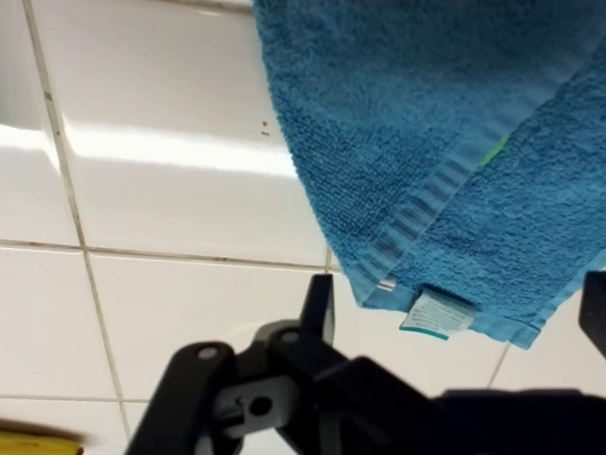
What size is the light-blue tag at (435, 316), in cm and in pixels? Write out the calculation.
True span ≈ 3.2 cm
Edges: (411, 308), (466, 328)
Span in the image = √((466 − 411)² + (328 − 308)²) = 59 px
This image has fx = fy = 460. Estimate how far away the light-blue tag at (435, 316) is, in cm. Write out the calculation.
Distance from the camera = focal length × true span / span in the image = 460 × 3.2 / 59 = 24.9 cm
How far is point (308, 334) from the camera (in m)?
0.116
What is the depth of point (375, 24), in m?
0.154
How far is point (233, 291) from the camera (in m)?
0.235
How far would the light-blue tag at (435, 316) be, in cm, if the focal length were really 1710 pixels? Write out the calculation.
Distance from the camera = focal length × true span / span in the image = 1710 × 3.2 / 59 = 92.7 cm
